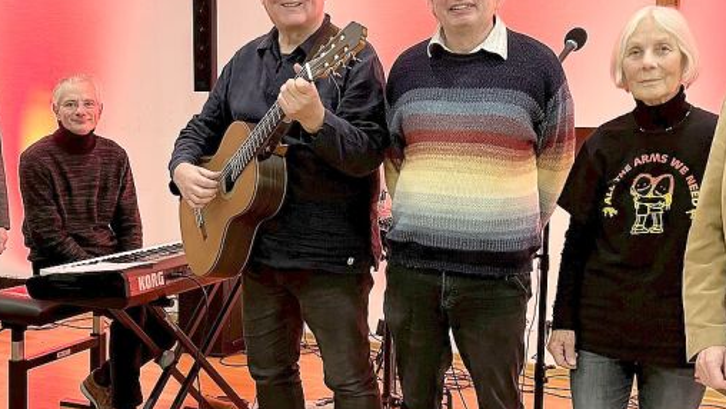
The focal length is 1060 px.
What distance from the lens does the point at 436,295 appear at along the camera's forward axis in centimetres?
250

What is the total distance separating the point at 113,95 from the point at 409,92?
12.4ft

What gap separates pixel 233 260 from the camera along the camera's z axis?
2835 mm

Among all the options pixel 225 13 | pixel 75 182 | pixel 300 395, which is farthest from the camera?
pixel 225 13

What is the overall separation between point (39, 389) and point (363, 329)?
2.22 metres

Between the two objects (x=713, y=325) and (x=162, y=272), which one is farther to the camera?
(x=162, y=272)

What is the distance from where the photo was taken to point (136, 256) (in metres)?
3.65

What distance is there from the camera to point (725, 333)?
1917mm

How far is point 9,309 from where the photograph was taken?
364 cm

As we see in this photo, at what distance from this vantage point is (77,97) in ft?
13.0

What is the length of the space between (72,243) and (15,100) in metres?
2.66

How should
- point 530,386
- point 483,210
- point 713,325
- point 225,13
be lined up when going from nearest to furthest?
point 713,325
point 483,210
point 530,386
point 225,13

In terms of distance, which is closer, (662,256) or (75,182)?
(662,256)

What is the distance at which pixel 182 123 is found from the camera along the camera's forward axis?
5852 millimetres

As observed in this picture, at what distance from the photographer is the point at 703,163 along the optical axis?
2197 millimetres

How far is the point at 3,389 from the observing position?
4.52m

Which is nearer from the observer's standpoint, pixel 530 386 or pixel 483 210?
pixel 483 210

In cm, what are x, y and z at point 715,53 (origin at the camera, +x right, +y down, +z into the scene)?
(152, -65, 465)

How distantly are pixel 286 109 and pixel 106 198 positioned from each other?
1.71 meters

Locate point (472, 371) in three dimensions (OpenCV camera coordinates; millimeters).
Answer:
(258, 393, 2503)

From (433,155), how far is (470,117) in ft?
0.41

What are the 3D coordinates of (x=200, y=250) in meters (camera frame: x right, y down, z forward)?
(-0.45, 0.13, 2.96)

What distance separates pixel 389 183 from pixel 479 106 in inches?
15.8
